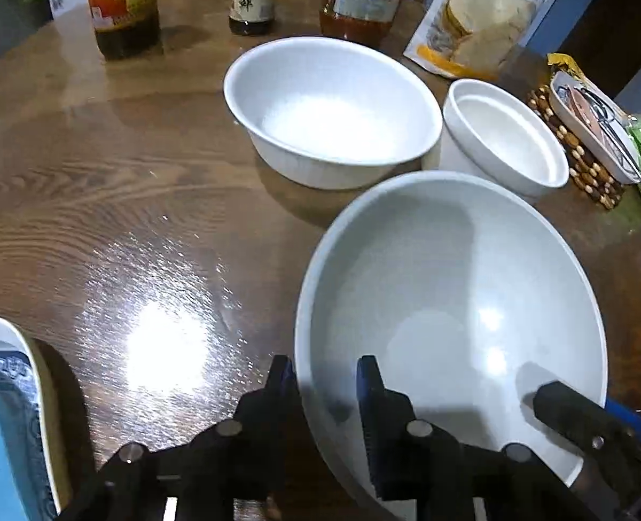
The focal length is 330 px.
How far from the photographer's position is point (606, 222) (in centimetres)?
24.4

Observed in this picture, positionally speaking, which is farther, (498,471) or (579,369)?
(579,369)

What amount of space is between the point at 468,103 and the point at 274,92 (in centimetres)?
12.1

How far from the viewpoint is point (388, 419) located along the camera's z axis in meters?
0.080

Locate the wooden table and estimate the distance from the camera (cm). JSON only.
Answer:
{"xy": [59, 191], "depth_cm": 15.7}

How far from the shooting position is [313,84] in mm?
197

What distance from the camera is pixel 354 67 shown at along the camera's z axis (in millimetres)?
189

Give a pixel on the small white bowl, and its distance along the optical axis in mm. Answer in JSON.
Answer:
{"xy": [503, 143], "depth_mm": 186}

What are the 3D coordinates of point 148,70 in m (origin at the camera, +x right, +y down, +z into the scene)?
(-0.146, -0.164, 0.217)

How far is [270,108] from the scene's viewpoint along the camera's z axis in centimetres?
19.0

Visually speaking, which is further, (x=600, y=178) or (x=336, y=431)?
(x=600, y=178)

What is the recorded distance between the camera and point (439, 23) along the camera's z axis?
228mm

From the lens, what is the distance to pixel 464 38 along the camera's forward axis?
0.744 feet

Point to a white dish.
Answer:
(37, 362)

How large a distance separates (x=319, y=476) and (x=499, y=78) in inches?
17.22

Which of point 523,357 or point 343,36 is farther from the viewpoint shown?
point 343,36

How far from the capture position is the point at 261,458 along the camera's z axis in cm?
6.9

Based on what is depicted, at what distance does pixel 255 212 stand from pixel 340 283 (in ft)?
0.250

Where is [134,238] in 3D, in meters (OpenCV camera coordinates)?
(-0.098, -0.013, 0.153)

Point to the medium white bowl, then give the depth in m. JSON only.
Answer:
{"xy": [332, 111], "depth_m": 0.207}

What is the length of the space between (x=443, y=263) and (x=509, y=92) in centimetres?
30.5

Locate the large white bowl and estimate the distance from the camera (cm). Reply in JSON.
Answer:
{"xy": [451, 310], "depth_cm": 15.4}
